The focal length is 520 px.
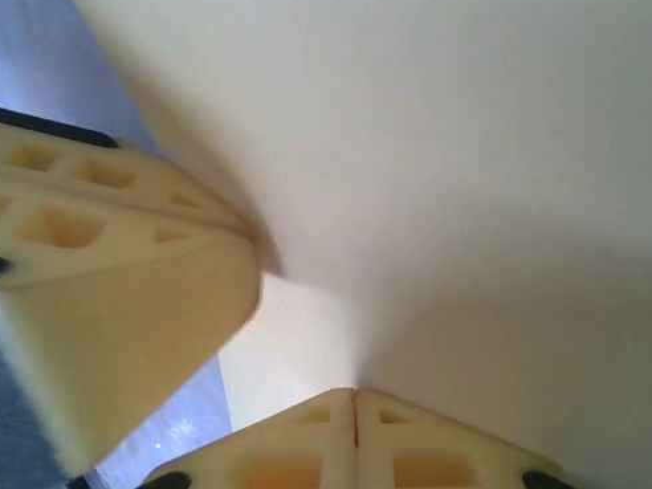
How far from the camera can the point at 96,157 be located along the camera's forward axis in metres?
0.09

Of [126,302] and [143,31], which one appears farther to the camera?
[143,31]

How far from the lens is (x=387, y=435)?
0.07m

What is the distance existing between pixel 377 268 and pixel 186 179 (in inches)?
1.62

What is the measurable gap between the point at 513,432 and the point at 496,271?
0.079ft

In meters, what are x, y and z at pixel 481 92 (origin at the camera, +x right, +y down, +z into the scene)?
(0.018, -0.017, 0.057)

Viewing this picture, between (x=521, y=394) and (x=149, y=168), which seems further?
(x=149, y=168)

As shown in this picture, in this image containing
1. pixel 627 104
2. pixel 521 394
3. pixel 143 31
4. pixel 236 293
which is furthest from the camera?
pixel 143 31

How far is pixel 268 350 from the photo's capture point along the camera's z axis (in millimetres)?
112

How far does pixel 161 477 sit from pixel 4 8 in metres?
0.17

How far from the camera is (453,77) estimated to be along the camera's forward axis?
5.9cm

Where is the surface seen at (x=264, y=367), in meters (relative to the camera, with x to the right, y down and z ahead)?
(-0.013, 0.027, 0.116)

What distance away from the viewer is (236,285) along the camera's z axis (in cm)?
8.7

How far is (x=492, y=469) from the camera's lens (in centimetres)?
6.5

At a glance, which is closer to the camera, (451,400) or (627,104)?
(627,104)

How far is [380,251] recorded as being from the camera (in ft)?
0.25

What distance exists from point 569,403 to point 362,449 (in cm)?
2.7

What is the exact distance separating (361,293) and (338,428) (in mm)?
20

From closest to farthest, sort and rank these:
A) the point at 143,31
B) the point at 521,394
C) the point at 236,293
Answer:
the point at 521,394, the point at 236,293, the point at 143,31

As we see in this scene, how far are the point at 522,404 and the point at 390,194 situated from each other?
33 mm

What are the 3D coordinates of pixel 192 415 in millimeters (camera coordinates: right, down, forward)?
(-40, 52, 162)

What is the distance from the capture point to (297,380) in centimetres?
10.7

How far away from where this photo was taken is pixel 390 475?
65mm
